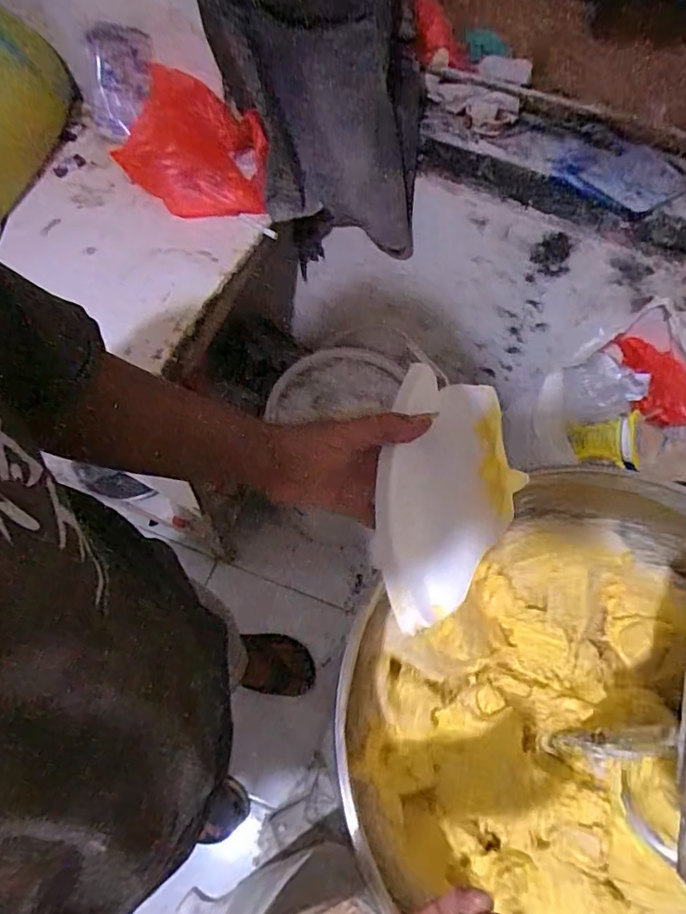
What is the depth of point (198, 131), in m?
0.745
